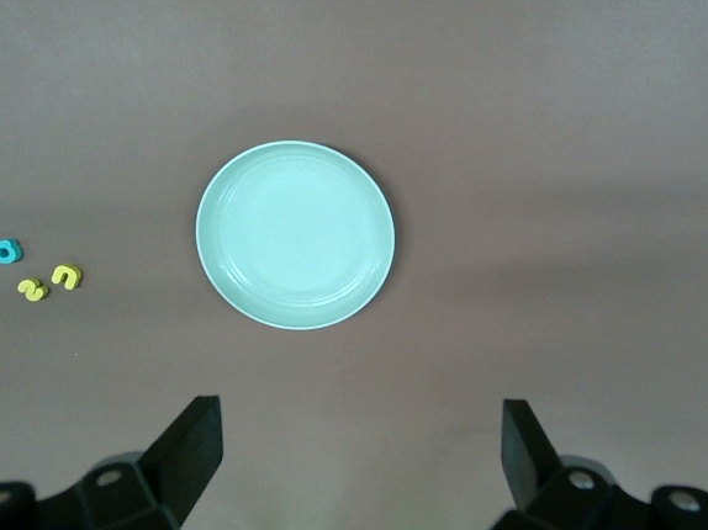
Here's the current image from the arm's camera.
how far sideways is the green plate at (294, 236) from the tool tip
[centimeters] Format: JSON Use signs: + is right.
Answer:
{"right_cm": -9.5}
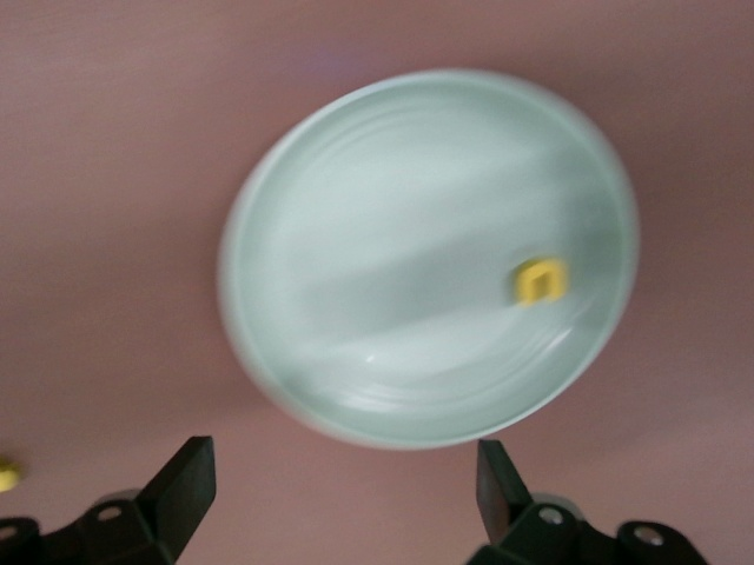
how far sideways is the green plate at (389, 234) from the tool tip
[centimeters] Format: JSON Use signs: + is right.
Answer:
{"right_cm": 1.6}
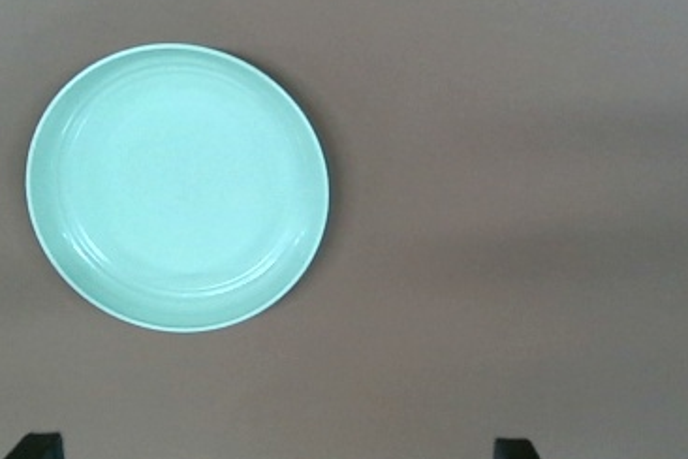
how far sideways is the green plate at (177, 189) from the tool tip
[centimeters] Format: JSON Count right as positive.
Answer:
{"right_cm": -9.3}
